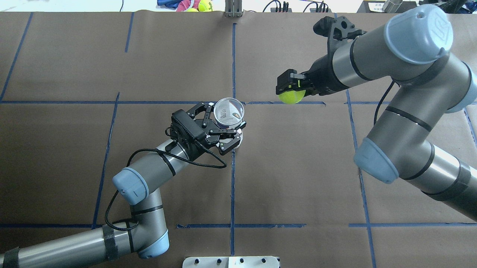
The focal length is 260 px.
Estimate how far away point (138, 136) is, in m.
0.854
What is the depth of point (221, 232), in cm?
75.0
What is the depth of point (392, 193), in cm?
79.3
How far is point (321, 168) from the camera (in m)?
0.819
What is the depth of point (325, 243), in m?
0.741
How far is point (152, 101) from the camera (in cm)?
89.8
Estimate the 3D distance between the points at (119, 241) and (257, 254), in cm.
36.3
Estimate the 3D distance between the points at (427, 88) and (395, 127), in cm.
7.1
